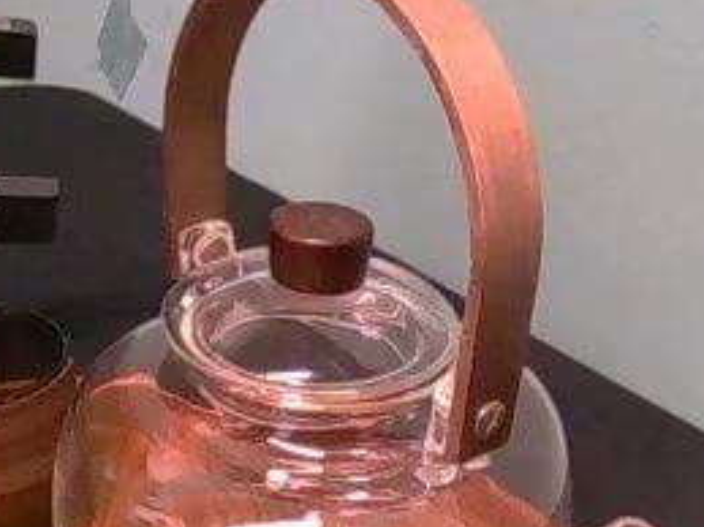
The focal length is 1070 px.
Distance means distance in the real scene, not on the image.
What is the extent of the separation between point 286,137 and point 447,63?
17.18 inches

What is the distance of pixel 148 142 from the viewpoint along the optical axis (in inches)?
29.14

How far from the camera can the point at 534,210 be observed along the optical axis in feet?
0.75

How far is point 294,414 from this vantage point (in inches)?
9.96

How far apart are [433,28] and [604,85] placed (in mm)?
254

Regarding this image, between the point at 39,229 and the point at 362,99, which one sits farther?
the point at 362,99

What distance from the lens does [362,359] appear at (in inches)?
10.37

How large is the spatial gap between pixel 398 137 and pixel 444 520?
0.35 m

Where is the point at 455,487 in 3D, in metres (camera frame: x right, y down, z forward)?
(0.024, 0.053, 0.248)

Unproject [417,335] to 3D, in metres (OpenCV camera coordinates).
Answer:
(0.017, 0.019, 0.273)

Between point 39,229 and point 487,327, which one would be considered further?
point 39,229

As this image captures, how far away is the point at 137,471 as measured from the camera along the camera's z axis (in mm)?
264

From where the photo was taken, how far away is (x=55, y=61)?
894 mm

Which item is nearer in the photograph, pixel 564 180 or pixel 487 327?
pixel 487 327

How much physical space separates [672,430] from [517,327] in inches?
8.87

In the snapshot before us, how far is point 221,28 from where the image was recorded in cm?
29.0

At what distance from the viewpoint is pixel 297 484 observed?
0.25m

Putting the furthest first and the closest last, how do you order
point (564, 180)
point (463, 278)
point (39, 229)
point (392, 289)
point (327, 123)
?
point (327, 123), point (463, 278), point (564, 180), point (39, 229), point (392, 289)

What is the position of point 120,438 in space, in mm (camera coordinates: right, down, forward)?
(-59, 45, 272)

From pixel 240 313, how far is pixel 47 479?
0.296 feet

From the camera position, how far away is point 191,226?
0.32 metres

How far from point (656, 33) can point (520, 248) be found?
242 millimetres

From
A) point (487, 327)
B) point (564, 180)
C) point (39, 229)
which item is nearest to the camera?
point (487, 327)
